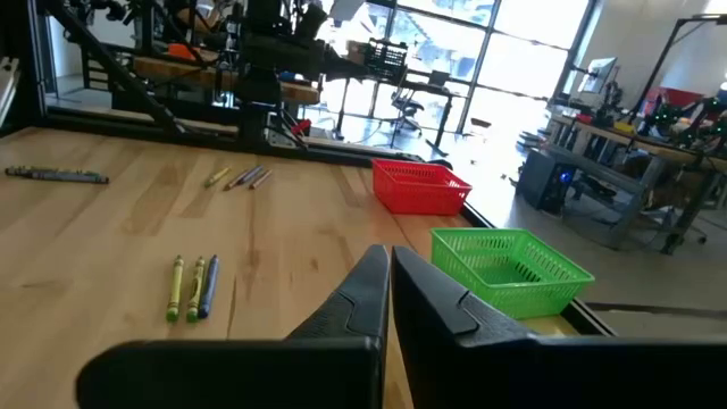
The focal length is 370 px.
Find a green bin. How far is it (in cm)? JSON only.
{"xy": [511, 268], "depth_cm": 48.1}
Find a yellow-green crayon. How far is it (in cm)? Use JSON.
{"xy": [173, 307], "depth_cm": 30.6}
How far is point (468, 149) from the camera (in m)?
4.45
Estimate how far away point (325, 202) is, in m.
0.58
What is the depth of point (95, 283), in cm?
31.9
